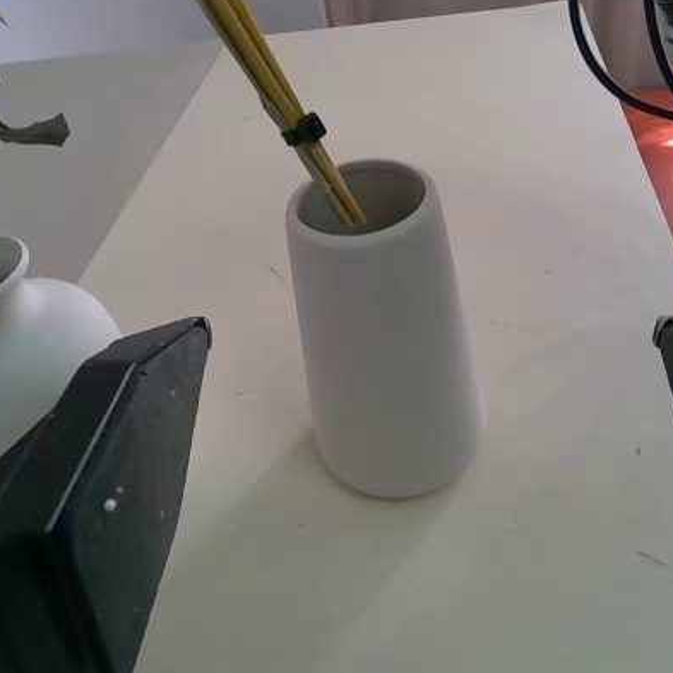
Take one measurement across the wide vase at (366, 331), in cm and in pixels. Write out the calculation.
Real size ≈ 6.7 cm
Endpoints: (302, 341), (461, 317)
Apparent size = sqrt((461 - 302)^2 + (341 - 317)^2) = 161 px
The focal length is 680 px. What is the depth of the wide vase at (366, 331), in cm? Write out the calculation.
Depth = focal length * real size / apparent size = 680 * 6.7 / 161 = 28.3 cm
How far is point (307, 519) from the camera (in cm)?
30.2
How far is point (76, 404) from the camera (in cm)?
7.0
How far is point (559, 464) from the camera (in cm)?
30.3
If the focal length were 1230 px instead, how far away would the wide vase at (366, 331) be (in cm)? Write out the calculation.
Depth = focal length * real size / apparent size = 1230 * 6.7 / 161 = 51.2 cm
